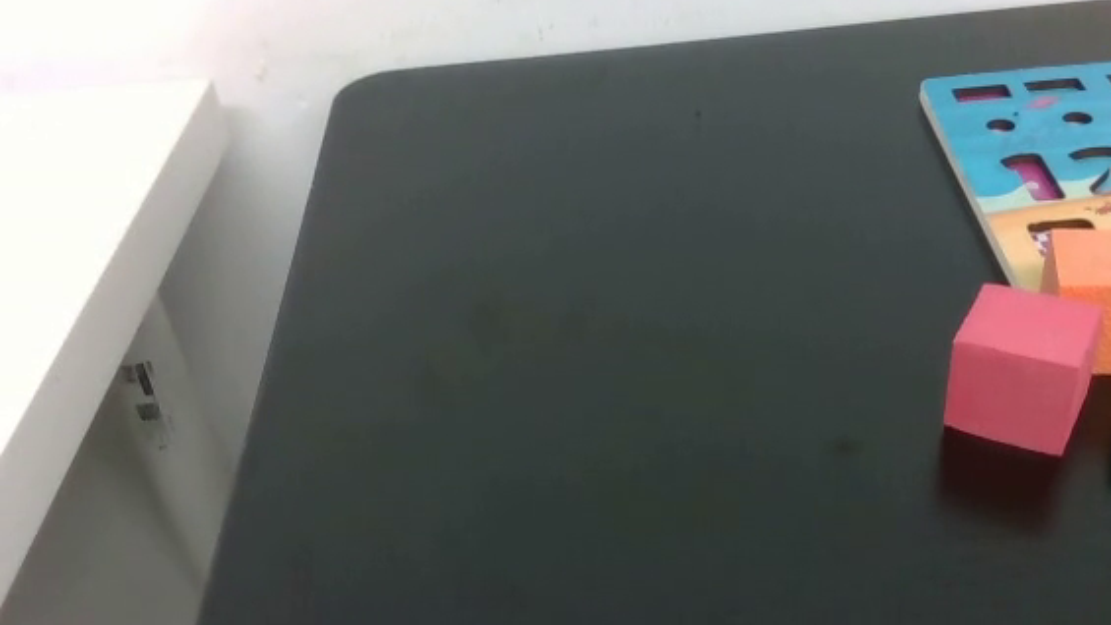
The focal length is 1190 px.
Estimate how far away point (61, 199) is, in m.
0.481
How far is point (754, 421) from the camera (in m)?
0.357
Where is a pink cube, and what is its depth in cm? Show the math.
Position in the image: (1025, 346)
Edge pixels: (1001, 440), (1038, 293)
Span in the image = √((1038 - 1001)² + (440 - 293)²) = 152 px
Physical span ≈ 4.2 cm
Depth = focal length × physical span / span in the image = 1190 × 4.2 / 152 = 32.9 cm
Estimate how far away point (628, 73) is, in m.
0.548
